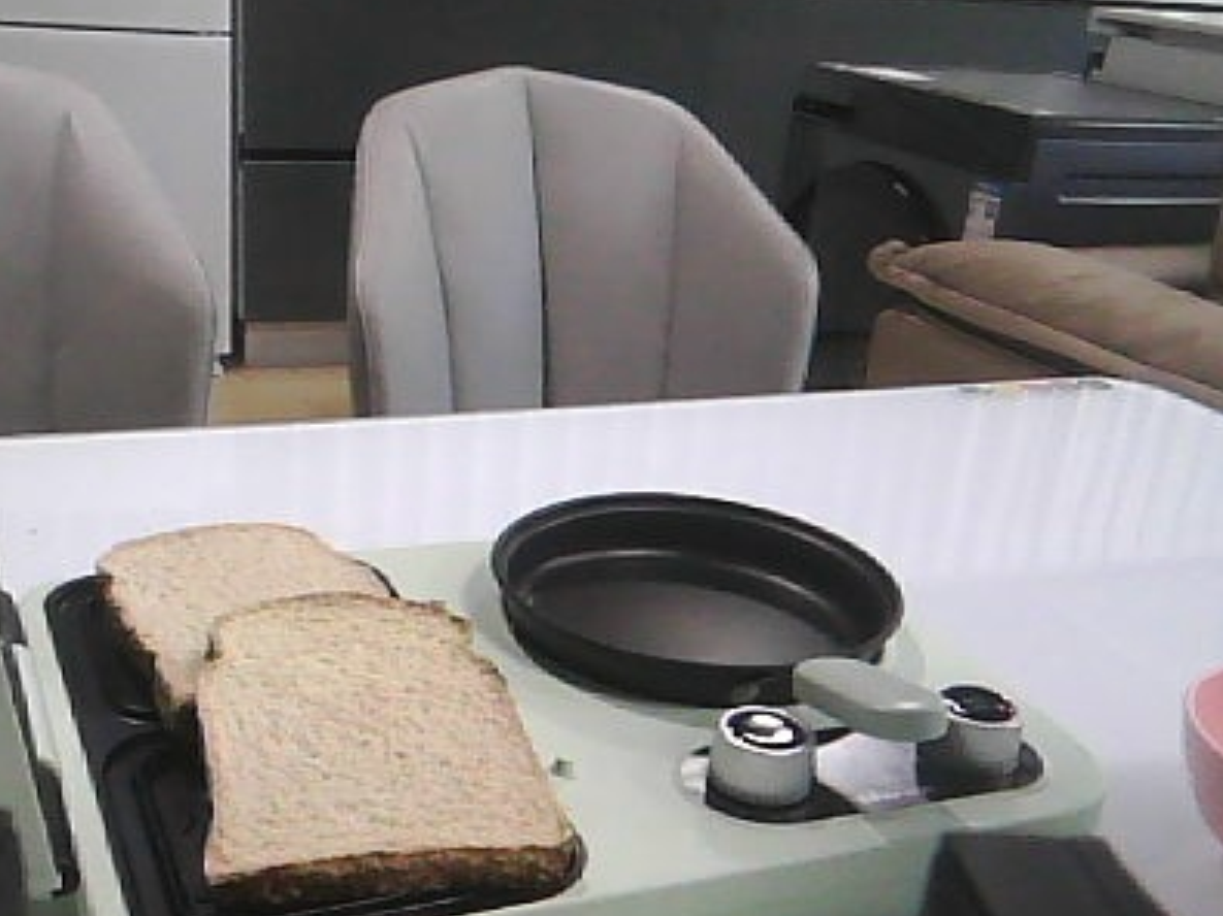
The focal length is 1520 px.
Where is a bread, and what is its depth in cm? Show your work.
Pixel: (376, 772)
Endpoints: (207, 753), (528, 742)
Apparent span = sqrt((528 - 207)^2 + (753 - 742)^2) = 321 px
True span: about 10.1 cm
Distance = focal length * true span / apparent span = 1520 * 10.1 / 321 = 47.8 cm
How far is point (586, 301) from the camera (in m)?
1.503
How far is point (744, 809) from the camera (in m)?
0.489
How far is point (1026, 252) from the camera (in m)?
1.936
